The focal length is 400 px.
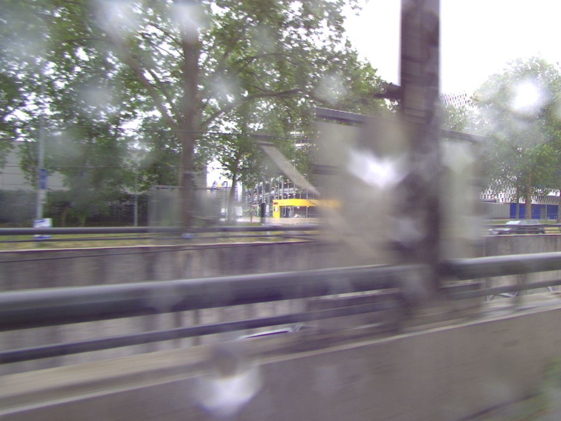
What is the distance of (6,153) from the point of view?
1667 inches

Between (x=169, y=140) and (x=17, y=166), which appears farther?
(x=17, y=166)

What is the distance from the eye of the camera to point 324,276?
11.0 metres

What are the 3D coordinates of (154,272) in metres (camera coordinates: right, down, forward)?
(-2.73, 1.30, 9.32)

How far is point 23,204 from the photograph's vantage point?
118 ft

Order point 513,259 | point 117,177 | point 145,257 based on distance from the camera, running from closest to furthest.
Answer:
point 145,257, point 513,259, point 117,177

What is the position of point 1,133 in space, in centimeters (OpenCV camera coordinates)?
(-2183, -591, 3482)

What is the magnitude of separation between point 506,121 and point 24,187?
51156 millimetres

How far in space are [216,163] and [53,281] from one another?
37.5 m

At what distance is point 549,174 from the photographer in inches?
2338

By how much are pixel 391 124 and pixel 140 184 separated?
958 inches

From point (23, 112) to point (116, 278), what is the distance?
3550 cm

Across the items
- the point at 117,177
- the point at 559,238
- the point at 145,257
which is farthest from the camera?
the point at 117,177

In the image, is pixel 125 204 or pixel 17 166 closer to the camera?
pixel 125 204

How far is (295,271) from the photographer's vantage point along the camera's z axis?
10.7 m

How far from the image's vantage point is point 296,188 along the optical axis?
47.2 metres

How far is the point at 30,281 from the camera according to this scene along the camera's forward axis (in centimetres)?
843

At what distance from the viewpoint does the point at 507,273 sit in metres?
14.3

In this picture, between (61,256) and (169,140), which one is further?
(169,140)

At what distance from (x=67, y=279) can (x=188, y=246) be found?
93.7 inches

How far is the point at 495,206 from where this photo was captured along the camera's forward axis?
71184 mm

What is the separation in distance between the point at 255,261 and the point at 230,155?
30.9 m

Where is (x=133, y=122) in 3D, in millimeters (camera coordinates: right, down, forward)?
(-13123, -7653, 38419)
